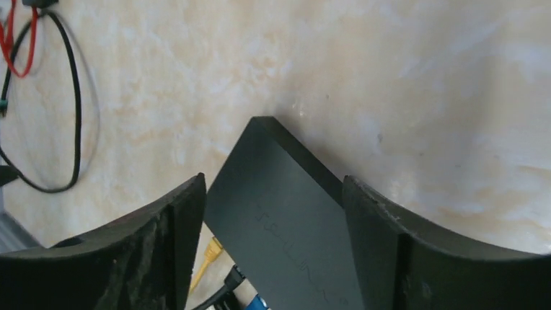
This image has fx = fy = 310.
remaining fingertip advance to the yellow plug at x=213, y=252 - 0.015 m
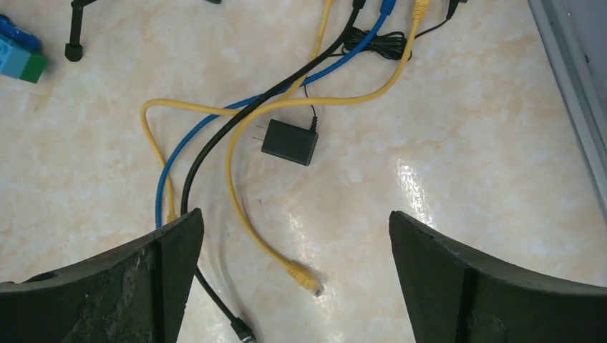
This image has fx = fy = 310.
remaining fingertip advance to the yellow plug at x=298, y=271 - 0.048 m
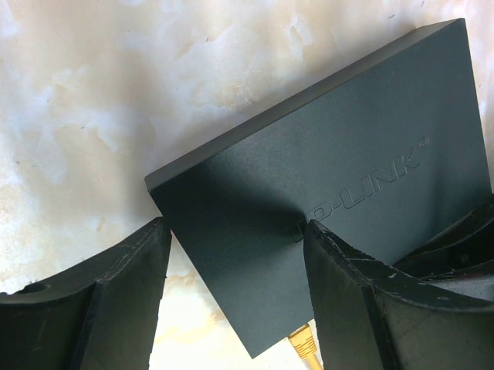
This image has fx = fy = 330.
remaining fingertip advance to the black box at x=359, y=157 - 0.025 m
